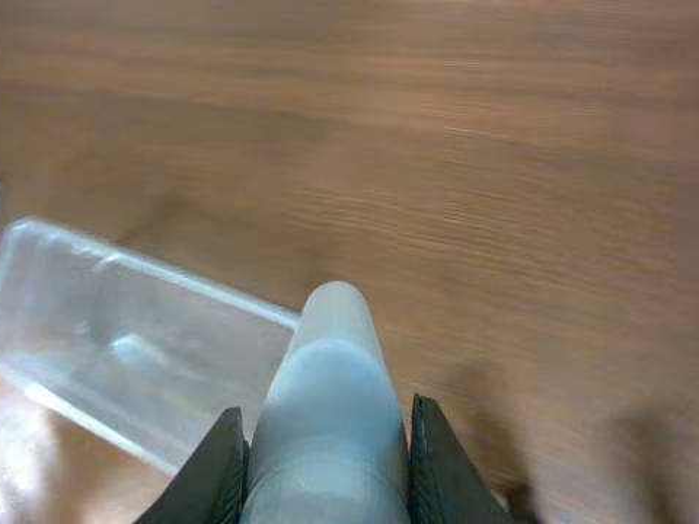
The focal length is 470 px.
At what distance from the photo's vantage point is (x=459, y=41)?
16.01 inches

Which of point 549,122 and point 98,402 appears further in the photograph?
point 98,402

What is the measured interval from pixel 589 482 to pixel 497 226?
191 mm

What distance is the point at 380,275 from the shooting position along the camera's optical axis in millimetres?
399

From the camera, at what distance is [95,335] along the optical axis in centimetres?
46.6

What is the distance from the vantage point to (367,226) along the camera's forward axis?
0.407 m

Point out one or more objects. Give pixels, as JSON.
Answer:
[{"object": "bottle", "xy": [326, 386]}]

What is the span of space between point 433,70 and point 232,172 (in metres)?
0.203

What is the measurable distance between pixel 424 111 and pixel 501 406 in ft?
0.801

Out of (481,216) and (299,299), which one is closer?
(481,216)

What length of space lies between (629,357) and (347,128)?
280mm

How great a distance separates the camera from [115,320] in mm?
462

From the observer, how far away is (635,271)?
35.3 cm

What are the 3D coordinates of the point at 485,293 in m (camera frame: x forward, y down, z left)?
(0.377, 0.024, -0.104)

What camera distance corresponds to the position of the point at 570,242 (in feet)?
1.202

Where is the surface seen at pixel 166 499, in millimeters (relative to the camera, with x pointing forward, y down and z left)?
(59, 31, 24)

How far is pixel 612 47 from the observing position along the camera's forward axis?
14.80 inches

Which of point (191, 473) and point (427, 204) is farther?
point (427, 204)
